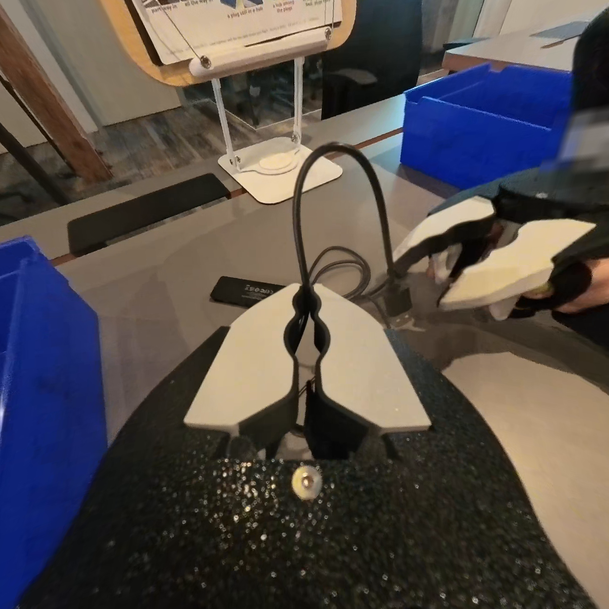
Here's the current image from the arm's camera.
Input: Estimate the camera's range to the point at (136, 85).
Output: Close to 2745 mm.
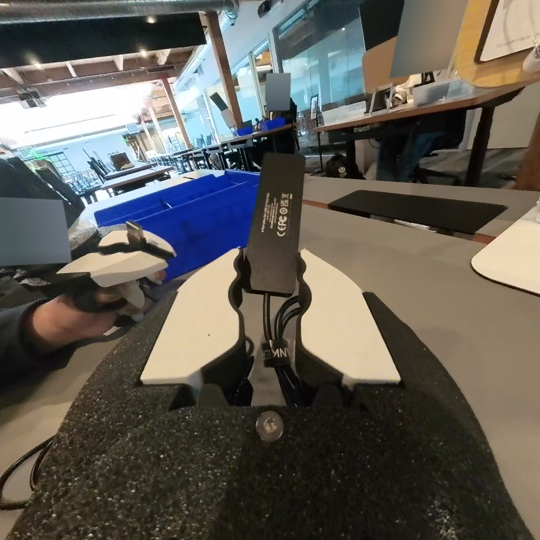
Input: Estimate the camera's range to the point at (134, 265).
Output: Close to 178 mm.
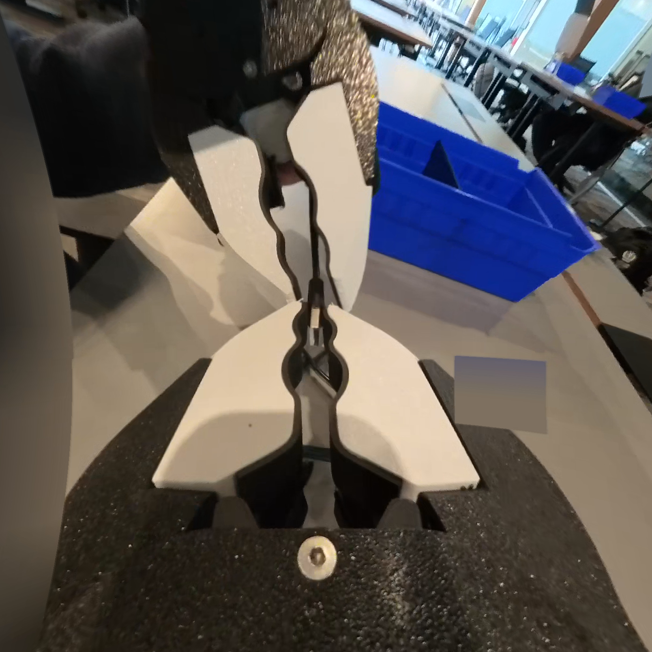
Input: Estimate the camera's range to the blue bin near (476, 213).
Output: Close to 342 mm.
